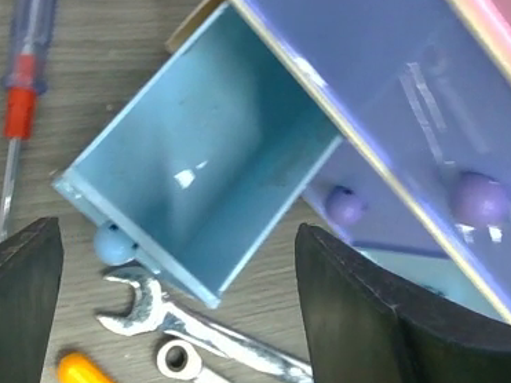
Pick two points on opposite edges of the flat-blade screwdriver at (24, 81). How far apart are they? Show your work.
Physical size ~ 1.8 cm
Edge pixels: (3, 78), (44, 84)
Size in the image = sqrt((44 - 3)**2 + (84 - 78)**2) = 41 px
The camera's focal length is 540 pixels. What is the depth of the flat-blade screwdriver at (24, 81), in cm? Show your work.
Depth = focal length * physical size / size in the image = 540 * 1.8 / 41 = 23.7 cm
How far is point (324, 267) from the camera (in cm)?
11.8
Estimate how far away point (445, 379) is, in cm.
6.5
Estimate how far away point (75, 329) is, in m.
0.257
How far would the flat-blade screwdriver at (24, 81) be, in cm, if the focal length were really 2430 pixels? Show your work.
Depth = focal length * physical size / size in the image = 2430 * 1.8 / 41 = 106.7 cm
